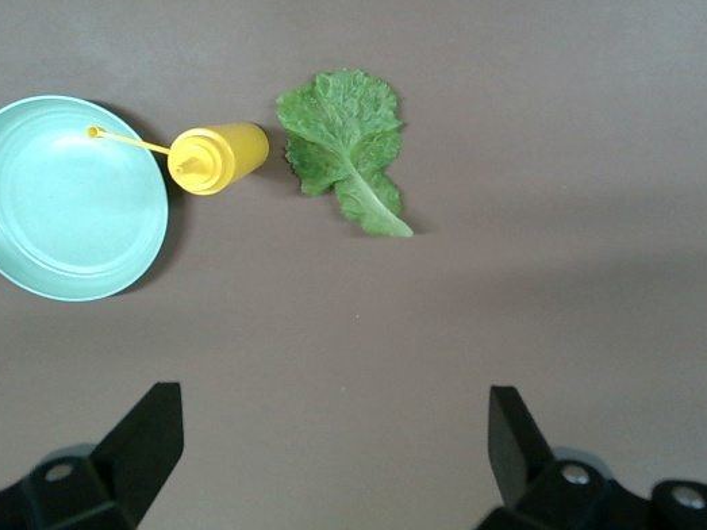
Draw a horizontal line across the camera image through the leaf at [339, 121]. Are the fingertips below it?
Yes.
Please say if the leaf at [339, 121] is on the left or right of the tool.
Left, as far as I can tell.
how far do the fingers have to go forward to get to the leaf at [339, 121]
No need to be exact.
13 in.
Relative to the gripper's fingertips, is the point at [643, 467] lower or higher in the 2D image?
In the 2D image, the point at [643, 467] appears lower than the gripper's fingertips.
